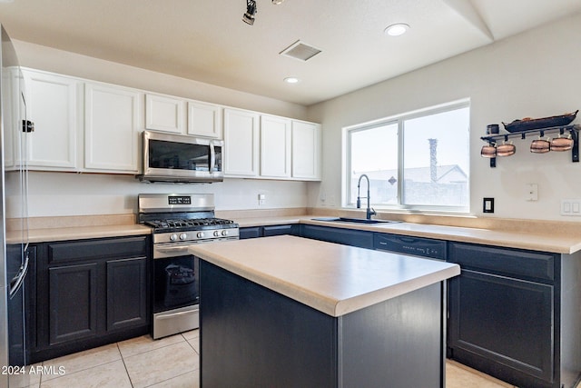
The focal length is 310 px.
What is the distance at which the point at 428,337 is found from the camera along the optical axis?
1211 millimetres

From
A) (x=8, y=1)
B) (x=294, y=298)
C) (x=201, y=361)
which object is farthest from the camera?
(x=8, y=1)

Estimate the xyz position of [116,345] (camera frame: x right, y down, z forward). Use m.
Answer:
(-1.37, 1.20, 2.45)

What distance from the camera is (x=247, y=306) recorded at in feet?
4.23

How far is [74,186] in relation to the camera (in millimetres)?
2773

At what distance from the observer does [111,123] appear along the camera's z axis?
8.82ft

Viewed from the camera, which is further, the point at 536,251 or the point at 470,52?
the point at 470,52

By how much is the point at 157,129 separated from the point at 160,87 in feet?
2.01

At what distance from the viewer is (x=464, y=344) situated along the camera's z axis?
2.14 m

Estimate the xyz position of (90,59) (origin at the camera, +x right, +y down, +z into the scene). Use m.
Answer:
(-1.85, -1.24, 2.86)

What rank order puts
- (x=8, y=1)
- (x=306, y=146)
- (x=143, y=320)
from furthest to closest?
1. (x=306, y=146)
2. (x=143, y=320)
3. (x=8, y=1)

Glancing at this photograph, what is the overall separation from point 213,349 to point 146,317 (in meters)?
1.34

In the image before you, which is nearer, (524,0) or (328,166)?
(524,0)

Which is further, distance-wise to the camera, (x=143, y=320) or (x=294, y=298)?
(x=143, y=320)

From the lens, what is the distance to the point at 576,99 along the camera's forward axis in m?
2.14

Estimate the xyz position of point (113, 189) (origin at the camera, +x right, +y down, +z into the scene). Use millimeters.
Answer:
(-1690, -43, 2947)

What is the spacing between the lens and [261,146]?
11.9ft

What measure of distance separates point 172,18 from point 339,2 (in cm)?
118

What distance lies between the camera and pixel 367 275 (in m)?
1.10

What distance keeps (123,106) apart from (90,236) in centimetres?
117

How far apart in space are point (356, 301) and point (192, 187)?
2.84 metres

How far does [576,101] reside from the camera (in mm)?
2145

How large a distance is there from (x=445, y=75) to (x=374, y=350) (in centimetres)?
273
